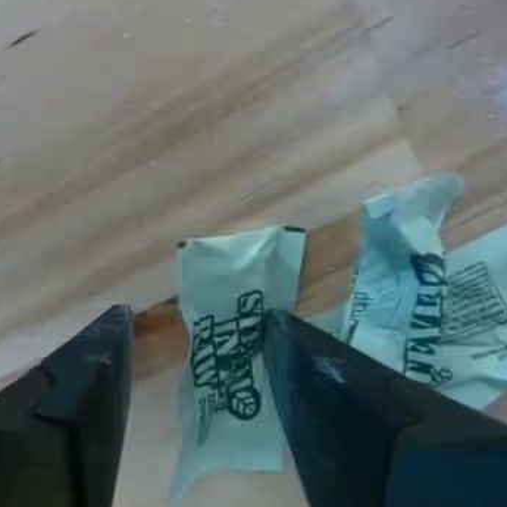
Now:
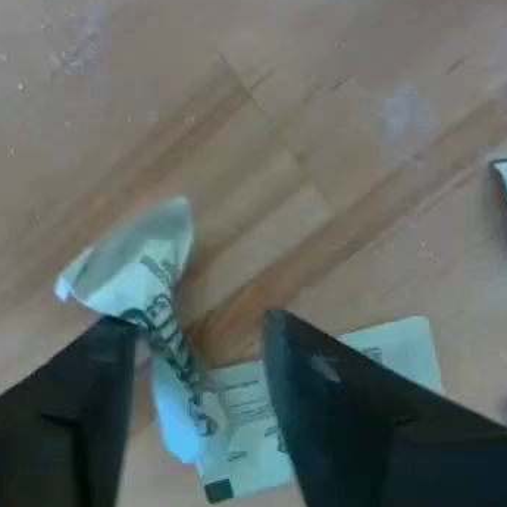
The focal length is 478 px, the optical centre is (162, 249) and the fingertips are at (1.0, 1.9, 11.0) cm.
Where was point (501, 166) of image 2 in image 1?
out of view
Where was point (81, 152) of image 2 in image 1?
[193, 50]
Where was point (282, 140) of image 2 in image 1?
[388, 86]
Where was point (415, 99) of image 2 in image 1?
out of view
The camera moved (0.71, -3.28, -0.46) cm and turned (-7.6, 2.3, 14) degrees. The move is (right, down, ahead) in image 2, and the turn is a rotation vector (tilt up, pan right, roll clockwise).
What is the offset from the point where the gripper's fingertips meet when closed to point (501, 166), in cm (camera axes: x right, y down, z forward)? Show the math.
Same point in image 1: out of view, so can't triangulate
Depth ~ 10.0 cm
Right of the camera = (x - centre x) * depth / focal length = (501 - 162) * 10.0 / 478 = 7.1 cm
Down from the camera = (y - centre y) * depth / focal length = (166 - 249) * 10.0 / 478 = -1.7 cm
Offset = (right, down, depth) - fingertips = (7.1, -1.7, 10.0) - (1.0, 1.9, 11.0) = (6.1, -3.6, -1.0) cm
Would the fingertips close on that exact spot? no
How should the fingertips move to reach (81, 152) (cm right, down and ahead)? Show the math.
Same point in image 1: (193, 50)
Lens distortion: small
With the camera's turn undone = (193, 50) rotated by (7.6, -2.3, -14) degrees = (115, -28)
Shift in y = -28 - 152 = -180 px
Pixels from centre = -28 - 249 = -277 px
Depth = (focal length * move down - pixels from centre * move ahead) / shift = (478 * (-3.28) - (-277) * (-0.46)) / (-180) = (-1567.84 - 127.42) / (-180) = -1695.26 / (-180) = 9.4 cm
Right of the camera = (x - centre x) * depth / focal length = (81 - 162) * 9.4 / 478 = -1.6 cm
Down from the camera = (y - centre y) * depth / focal length = (152 - 249) * 9.4 / 478 = -1.9 cm
Offset = (right, down, depth) - fingertips = (-1.6, -1.9, 9.4) - (1.0, 1.9, 11.0) = (-2.6, -3.8, -1.6) cm
Would the fingertips close on that exact spot? no
